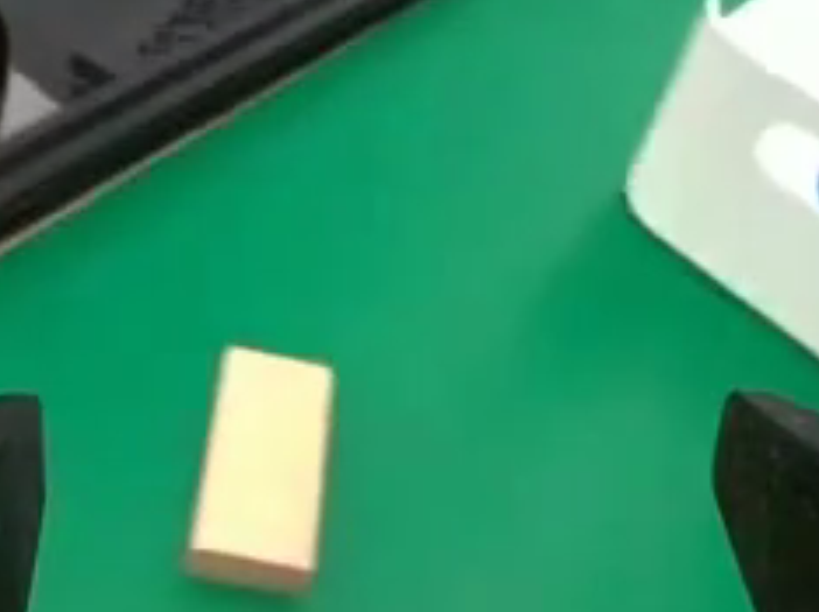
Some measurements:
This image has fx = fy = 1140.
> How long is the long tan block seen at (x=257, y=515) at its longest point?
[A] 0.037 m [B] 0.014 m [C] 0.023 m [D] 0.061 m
[D]
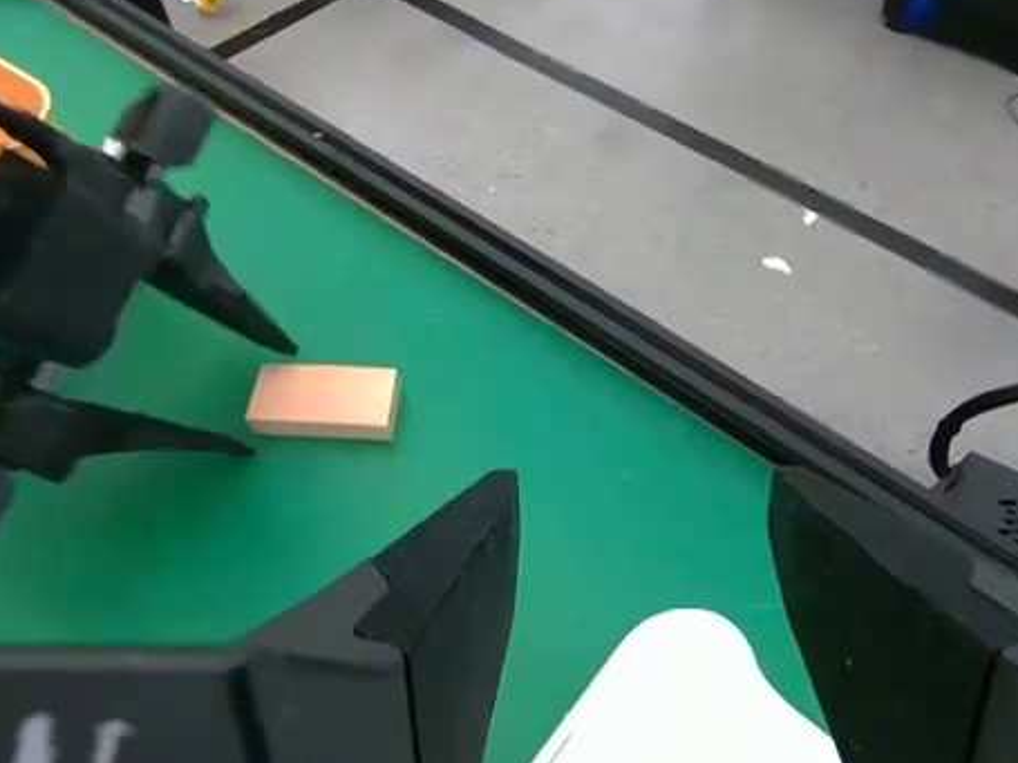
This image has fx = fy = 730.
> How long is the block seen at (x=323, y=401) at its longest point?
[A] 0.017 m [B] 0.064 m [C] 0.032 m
[B]
